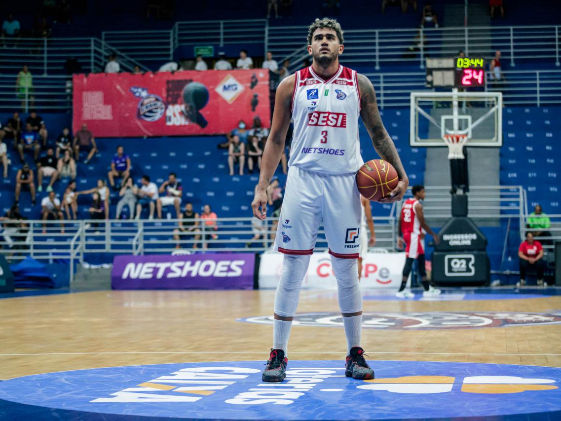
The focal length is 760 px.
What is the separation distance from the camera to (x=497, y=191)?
2311 cm

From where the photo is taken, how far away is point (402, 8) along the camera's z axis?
2888 cm

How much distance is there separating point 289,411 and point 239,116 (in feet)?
71.6

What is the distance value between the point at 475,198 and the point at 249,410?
63.6 ft

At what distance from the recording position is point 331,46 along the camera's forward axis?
5.39 metres

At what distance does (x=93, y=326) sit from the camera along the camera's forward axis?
946 cm

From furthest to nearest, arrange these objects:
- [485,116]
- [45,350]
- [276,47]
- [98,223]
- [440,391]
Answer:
[276,47] > [98,223] > [485,116] > [45,350] > [440,391]

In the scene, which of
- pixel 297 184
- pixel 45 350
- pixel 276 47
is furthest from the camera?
pixel 276 47

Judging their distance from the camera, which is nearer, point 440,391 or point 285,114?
point 440,391

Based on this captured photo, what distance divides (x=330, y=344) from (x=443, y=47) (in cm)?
2194

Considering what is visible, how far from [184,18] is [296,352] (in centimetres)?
2571

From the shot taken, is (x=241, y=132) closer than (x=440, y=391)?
No

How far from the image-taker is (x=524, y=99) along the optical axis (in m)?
26.7

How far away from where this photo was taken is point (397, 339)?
7477 millimetres

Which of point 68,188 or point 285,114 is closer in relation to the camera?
point 285,114

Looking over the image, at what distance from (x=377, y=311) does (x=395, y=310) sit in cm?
28

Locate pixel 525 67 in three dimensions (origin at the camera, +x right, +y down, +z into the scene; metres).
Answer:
(8.53, -4.99, 26.68)

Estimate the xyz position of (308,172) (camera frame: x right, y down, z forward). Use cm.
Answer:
(20, -27, 540)

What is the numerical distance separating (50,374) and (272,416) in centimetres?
223

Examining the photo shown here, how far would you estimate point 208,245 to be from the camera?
73.0ft

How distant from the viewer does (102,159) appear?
2529 cm

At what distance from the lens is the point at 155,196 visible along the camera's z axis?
2278cm

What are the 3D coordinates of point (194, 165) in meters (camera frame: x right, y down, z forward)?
(-2.84, -1.49, 25.10)
